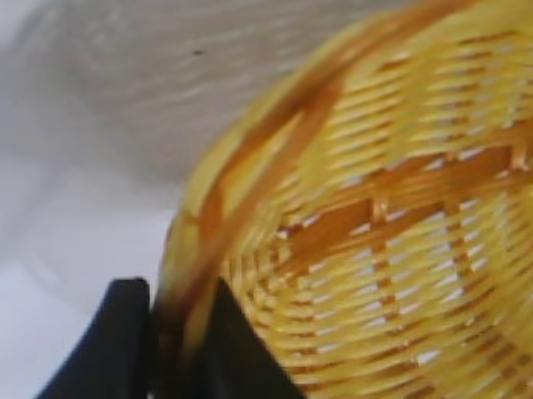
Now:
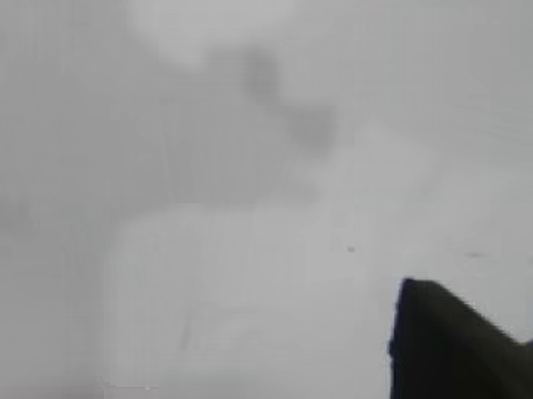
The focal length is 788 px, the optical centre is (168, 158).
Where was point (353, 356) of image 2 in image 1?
out of view
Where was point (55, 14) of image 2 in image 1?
out of view
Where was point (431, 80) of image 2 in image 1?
out of view
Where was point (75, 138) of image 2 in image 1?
out of view
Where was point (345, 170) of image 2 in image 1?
out of view
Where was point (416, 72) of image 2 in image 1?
out of view
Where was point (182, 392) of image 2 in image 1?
out of view
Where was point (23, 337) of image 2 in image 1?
out of view
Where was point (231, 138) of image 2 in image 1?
out of view
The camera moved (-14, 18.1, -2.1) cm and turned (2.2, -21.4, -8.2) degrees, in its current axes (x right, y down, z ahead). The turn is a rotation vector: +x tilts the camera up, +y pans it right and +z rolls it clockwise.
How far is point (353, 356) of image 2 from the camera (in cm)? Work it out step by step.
Same point in image 1: out of view, so can't triangulate
Estimated depth ≈ 30.4 cm
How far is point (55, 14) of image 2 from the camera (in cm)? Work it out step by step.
Same point in image 1: out of view, so can't triangulate
Estimated depth ≈ 26.3 cm
